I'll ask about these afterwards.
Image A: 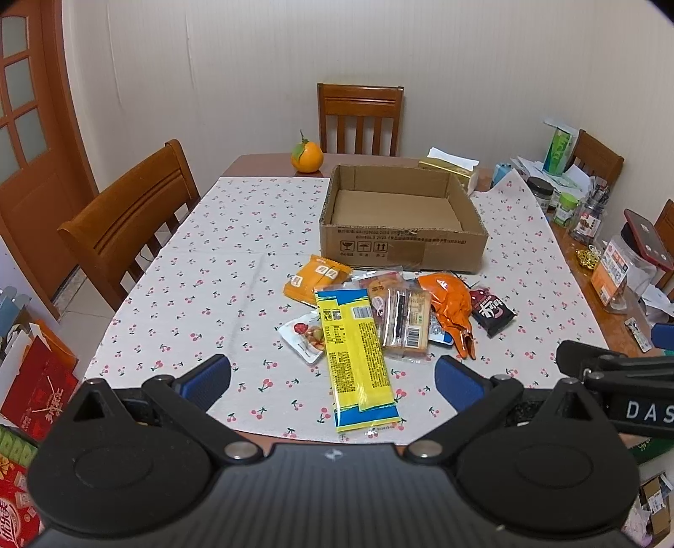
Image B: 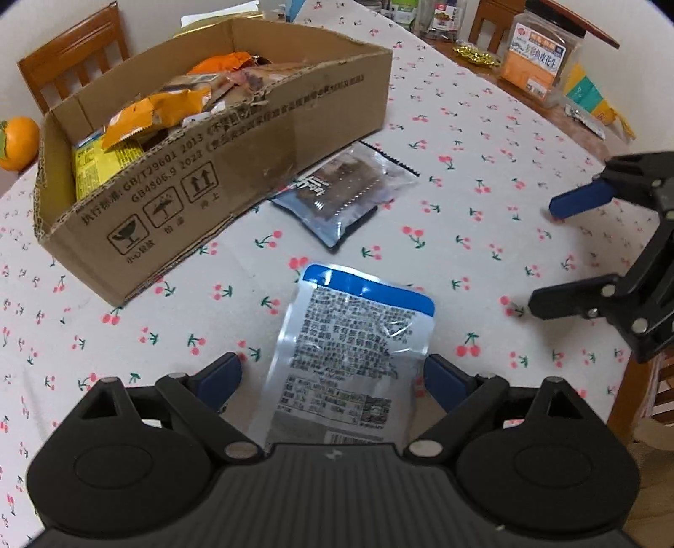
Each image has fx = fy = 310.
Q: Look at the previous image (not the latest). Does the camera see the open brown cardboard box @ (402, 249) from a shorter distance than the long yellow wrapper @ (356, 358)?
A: No.
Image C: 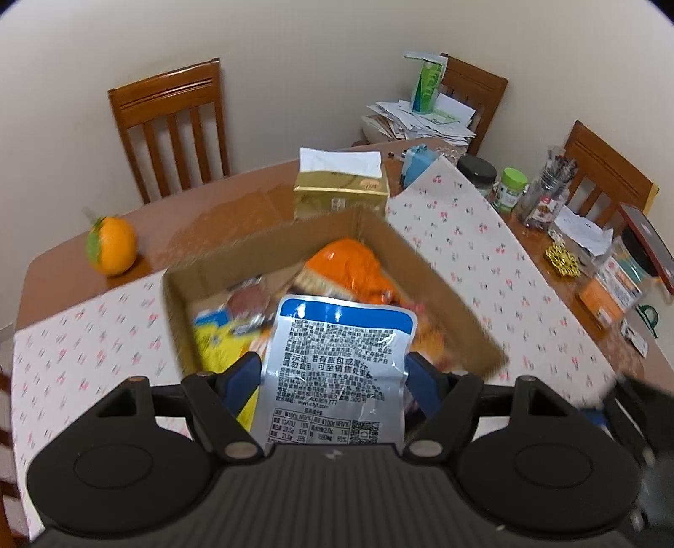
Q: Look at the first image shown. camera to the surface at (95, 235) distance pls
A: Maybe 43 cm.
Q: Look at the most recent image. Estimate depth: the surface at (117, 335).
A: Roughly 31 cm.
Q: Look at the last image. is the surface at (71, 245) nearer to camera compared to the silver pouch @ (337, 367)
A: No.
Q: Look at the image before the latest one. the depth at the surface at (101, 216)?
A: About 12 cm.
